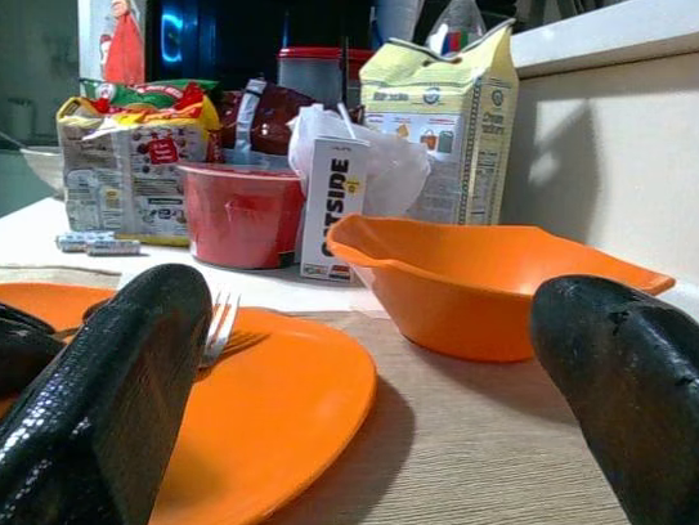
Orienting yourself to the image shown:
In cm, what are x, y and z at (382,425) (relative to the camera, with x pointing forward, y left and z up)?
(21.3, -1.4, -6.7)

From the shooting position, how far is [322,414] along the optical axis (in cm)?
19.4

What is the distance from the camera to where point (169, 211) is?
1.634 ft

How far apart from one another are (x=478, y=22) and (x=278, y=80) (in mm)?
236

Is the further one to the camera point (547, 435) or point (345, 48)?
point (345, 48)

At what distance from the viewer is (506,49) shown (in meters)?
0.46

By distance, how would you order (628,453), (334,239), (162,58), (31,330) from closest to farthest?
(628,453)
(31,330)
(334,239)
(162,58)

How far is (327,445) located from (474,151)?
357 millimetres

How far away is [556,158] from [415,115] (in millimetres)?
153

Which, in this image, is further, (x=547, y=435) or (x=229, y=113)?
(x=229, y=113)

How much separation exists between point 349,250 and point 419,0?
0.56 metres

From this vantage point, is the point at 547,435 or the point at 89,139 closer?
the point at 547,435

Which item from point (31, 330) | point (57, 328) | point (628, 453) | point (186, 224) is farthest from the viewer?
point (186, 224)

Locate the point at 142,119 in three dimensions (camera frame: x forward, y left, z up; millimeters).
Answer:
(501, 204, 141)

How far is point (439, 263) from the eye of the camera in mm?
391

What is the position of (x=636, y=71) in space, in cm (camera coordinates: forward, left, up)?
(43.2, -23.8, 15.9)

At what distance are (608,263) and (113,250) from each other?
0.39 meters

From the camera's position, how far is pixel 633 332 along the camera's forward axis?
73 mm

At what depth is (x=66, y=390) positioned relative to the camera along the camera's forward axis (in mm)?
60

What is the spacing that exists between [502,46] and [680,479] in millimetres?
459

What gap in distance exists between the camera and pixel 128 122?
48.9 cm

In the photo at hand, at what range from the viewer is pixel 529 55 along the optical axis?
521 mm

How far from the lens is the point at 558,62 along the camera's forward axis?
0.49 m
